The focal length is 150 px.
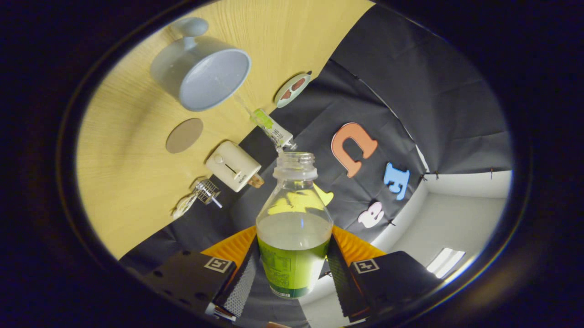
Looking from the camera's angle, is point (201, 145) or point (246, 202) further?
point (246, 202)

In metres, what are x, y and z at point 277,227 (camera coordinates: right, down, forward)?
(-0.014, 0.051, 0.099)

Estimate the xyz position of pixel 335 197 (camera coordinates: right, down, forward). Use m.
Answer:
(0.255, 0.226, 0.911)

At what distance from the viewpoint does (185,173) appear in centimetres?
45.0

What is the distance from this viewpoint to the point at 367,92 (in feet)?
2.512

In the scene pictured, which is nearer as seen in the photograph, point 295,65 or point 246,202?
point 295,65

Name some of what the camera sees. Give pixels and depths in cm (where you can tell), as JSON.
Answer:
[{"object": "round brown coaster", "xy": [184, 135], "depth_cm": 29.8}, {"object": "wooden table", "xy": [132, 192]}, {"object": "clear plastic bottle", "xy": [294, 228]}, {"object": "metal wire gadget", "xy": [205, 193]}, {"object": "light blue cup", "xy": [202, 71]}, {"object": "small white toaster-like box", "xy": [234, 166], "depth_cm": 46.0}]

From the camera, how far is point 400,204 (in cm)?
108.0

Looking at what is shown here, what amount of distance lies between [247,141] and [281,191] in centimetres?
68.2

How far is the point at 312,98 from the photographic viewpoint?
2.399 ft

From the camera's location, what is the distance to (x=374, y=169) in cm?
92.6

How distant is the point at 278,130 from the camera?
0.509 meters

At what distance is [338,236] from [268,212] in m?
0.064

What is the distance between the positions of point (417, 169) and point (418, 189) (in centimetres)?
30.4

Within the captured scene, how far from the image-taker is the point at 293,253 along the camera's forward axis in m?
0.090

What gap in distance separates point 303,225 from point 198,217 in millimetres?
961

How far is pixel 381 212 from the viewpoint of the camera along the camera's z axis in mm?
1034

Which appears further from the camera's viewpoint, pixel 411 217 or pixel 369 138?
pixel 411 217
